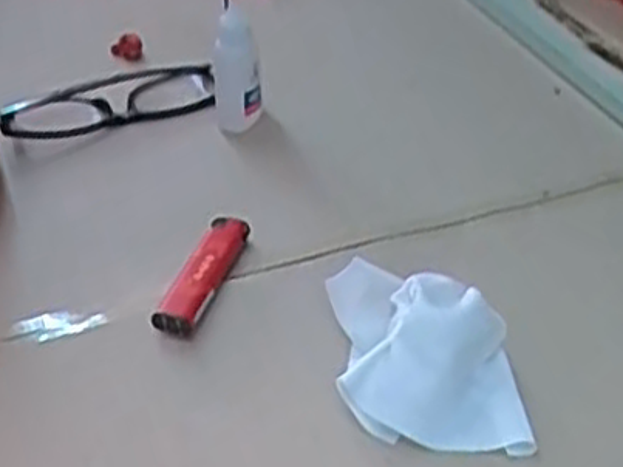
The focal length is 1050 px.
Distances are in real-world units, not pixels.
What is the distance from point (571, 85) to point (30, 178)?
0.981 ft

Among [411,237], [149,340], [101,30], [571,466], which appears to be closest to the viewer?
[571,466]

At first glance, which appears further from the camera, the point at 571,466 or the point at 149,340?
the point at 149,340

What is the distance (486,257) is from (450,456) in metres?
0.12

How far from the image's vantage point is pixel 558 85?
1.949ft

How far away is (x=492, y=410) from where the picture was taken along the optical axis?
1.319 ft

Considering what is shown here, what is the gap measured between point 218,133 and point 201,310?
145 mm

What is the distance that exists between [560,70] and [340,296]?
0.24 meters

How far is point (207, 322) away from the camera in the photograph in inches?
17.59

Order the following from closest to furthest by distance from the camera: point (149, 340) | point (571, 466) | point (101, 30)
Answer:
point (571, 466) → point (149, 340) → point (101, 30)

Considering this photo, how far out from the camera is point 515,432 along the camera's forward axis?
39.3 centimetres

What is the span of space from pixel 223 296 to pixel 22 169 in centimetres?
15.2

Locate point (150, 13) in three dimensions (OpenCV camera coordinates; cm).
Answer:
(-11.1, -15.2, 72.1)

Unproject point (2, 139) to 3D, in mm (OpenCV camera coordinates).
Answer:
(-165, -50, 551)

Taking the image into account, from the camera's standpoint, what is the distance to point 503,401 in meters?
0.40

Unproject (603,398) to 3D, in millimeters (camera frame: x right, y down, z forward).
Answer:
(113, 64, 418)

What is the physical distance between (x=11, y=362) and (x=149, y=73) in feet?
0.71

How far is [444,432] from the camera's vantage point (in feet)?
1.31

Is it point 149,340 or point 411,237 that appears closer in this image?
point 149,340

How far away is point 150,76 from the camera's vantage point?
596 millimetres

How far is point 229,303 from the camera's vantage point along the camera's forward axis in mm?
459

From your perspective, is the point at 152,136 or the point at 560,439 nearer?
the point at 560,439

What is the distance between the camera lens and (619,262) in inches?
18.95
